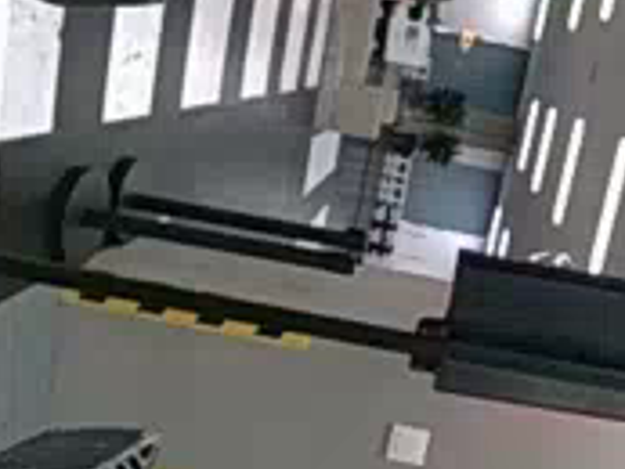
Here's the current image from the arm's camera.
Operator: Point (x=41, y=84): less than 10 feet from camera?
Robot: yes
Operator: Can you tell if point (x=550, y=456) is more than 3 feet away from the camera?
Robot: yes
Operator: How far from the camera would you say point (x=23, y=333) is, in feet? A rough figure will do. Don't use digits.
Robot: eight feet
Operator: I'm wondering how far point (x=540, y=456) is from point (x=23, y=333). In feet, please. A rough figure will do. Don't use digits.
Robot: five feet
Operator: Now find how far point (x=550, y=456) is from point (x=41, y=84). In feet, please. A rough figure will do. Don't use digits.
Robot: six feet
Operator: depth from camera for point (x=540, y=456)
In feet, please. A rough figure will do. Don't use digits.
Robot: eight feet
